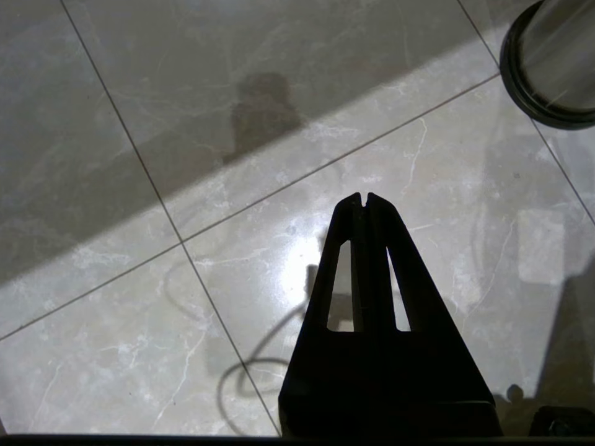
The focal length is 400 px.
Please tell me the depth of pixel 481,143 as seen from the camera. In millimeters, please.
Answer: 628 mm
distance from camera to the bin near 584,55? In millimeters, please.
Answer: 484 mm
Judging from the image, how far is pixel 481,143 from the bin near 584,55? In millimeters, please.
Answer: 181 mm
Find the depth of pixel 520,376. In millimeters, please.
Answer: 578 mm
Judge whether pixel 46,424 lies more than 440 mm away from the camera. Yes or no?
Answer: Yes
